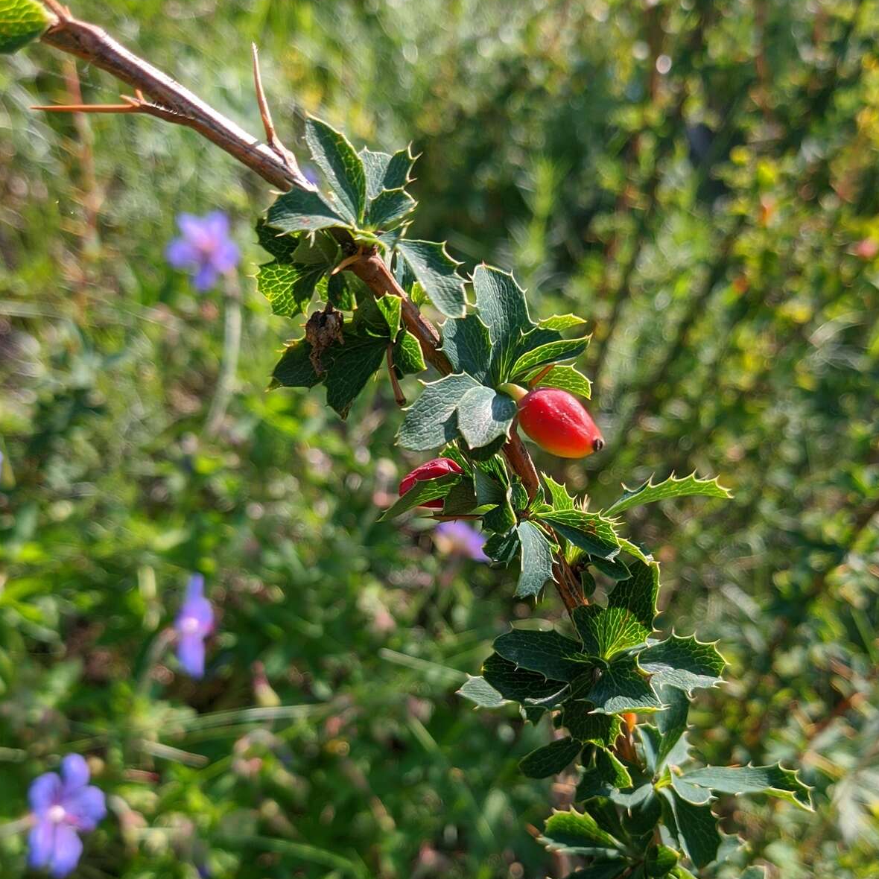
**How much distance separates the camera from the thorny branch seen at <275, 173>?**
That's 18.0cm.

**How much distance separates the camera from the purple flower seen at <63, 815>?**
That's 37.4cm.

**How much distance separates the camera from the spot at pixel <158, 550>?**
That's 42.2cm.

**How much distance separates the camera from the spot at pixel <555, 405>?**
That's 18.3cm.

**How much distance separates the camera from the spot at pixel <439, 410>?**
That's 17.4cm.

